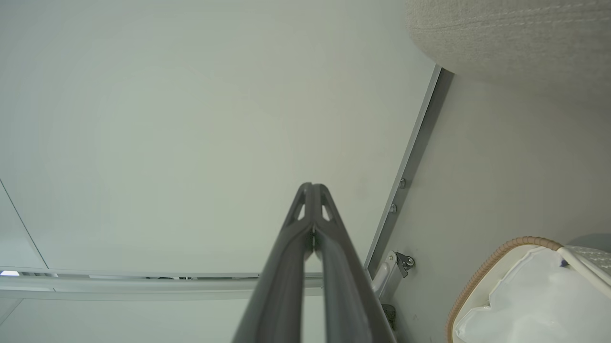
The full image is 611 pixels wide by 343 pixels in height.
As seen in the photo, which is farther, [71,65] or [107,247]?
[107,247]

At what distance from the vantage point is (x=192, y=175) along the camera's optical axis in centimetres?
66.0

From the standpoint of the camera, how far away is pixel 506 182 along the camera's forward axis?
0.477 metres

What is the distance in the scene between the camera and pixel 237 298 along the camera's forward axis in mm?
750

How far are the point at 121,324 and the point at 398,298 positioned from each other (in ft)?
2.857

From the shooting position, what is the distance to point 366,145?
0.688 meters

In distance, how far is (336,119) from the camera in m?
0.641

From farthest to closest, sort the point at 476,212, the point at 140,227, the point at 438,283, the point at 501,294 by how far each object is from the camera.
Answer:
the point at 140,227, the point at 438,283, the point at 476,212, the point at 501,294

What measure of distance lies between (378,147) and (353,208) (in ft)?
0.751

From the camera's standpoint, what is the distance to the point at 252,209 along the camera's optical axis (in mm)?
746

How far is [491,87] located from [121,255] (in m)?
1.168

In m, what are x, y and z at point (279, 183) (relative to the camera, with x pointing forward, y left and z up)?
(0.714, 0.078, -0.035)

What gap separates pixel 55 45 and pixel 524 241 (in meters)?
0.932

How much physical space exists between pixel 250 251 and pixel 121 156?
0.493 m

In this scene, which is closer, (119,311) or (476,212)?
(476,212)

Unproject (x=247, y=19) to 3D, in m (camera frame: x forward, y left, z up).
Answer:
(0.509, 0.128, 0.339)

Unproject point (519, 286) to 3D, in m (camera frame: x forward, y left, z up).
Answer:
(0.355, -0.341, -0.182)

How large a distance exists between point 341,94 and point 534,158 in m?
0.426

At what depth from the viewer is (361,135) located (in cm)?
67.0

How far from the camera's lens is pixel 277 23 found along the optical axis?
0.520m

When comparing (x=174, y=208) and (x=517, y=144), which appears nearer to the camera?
(x=517, y=144)

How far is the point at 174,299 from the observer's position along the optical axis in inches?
27.99

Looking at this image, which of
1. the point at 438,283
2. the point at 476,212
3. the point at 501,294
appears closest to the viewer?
the point at 501,294
